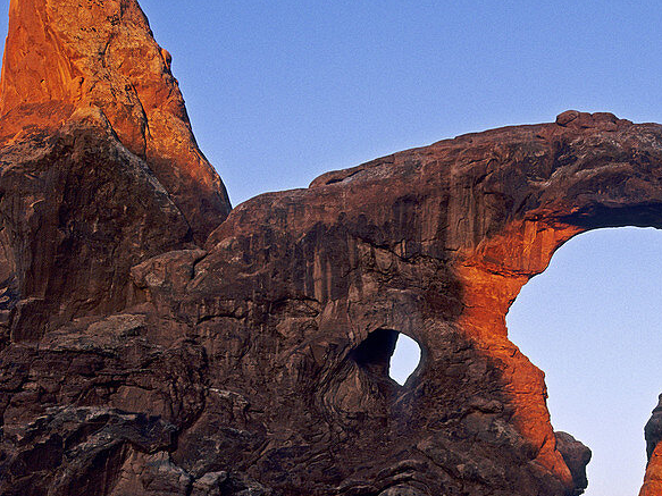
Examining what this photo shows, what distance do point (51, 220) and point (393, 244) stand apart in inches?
542

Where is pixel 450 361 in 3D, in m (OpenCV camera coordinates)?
(4.58, 4.37, 34.44)

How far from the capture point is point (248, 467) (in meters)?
33.2

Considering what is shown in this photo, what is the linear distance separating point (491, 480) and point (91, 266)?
18.1 m

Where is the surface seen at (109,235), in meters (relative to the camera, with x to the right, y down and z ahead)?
(-9.22, -0.50, 37.68)

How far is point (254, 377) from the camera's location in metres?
35.3

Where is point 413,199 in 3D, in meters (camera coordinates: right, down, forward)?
(3.36, -1.97, 36.71)

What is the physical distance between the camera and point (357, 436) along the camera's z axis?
113 ft

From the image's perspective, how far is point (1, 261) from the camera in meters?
37.4

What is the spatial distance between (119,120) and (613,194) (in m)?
21.9

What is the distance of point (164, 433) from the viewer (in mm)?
33090

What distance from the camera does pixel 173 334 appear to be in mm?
35736

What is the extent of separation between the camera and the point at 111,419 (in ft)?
109

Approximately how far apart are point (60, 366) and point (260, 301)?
8089mm

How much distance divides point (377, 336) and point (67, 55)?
1992 centimetres

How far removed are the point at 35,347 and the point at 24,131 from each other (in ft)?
34.3

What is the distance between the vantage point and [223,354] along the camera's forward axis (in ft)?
116

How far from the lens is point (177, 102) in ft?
149
